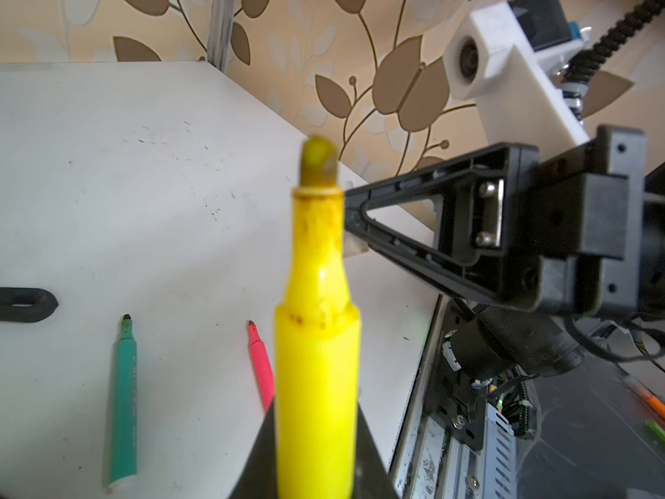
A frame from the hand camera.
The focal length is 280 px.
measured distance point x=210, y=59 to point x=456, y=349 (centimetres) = 80.2
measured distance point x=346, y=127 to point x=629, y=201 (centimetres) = 60.3
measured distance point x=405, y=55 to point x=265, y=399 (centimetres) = 58.5
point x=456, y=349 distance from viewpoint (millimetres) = 353
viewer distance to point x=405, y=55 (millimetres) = 537
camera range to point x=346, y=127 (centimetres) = 64.7
